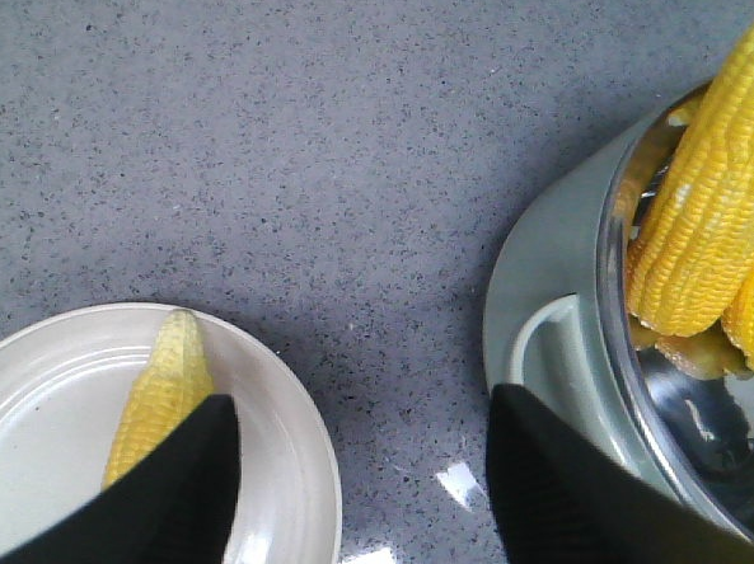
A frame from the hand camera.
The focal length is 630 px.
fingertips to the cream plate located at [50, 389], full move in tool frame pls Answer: Left 15.1 centimetres, down 9.5 centimetres, forward 17.1 centimetres.
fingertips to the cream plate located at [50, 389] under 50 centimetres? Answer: Yes.
